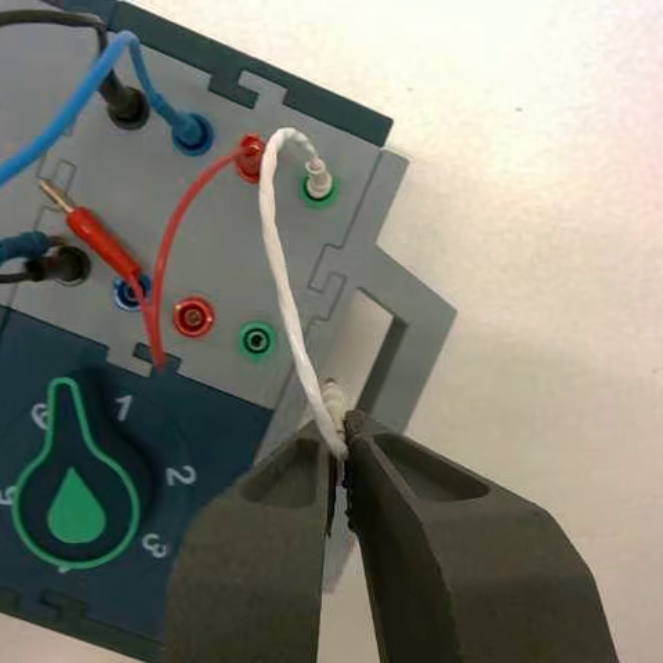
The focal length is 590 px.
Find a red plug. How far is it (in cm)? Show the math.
Location: (83, 221)
Edges: (40, 180), (137, 276)
Size in pixels = √((137 - 40)² + (276 - 180)²) = 136 px
Real size ≈ 4.6 cm
Depth = focal length × real size / size in pixels = 590 × 4.6 / 136 = 20.0 cm
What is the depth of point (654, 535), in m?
0.31
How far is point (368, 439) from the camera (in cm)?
11.5
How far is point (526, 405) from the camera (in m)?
0.30
